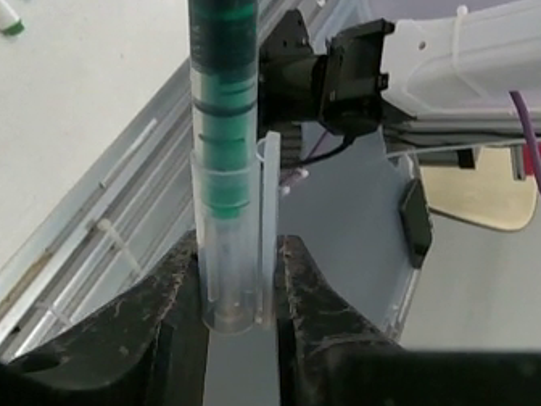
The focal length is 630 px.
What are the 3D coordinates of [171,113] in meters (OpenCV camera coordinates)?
(-0.078, -0.070, 0.494)

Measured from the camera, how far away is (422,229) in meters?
1.037

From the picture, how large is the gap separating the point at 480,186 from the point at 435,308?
103.4cm

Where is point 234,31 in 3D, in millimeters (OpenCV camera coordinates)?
(-5, -23, 85)

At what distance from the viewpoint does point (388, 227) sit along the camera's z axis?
3.085 ft

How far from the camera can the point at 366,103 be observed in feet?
1.673

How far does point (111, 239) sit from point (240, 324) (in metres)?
0.338

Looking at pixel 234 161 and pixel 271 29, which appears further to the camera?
pixel 271 29

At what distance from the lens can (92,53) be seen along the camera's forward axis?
414 millimetres

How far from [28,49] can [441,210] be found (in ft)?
5.324

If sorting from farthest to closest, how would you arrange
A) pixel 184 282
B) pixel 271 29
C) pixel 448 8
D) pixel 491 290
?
pixel 491 290 → pixel 448 8 → pixel 271 29 → pixel 184 282

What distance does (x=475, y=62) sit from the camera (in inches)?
17.13

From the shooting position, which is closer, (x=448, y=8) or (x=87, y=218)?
(x=87, y=218)

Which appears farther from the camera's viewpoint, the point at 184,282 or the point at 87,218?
the point at 87,218

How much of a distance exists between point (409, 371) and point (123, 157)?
431 millimetres

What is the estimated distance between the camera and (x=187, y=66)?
50.5 cm

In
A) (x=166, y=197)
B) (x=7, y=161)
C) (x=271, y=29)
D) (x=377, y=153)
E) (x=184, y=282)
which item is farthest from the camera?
(x=377, y=153)

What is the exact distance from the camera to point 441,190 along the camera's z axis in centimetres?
184.1

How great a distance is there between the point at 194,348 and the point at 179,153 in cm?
43.3

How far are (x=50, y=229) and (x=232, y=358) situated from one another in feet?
0.640

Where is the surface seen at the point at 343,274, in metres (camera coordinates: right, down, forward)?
(0.092, 0.089, 0.800)

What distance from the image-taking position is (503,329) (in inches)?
103.82

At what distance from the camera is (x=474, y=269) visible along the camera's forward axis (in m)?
2.802
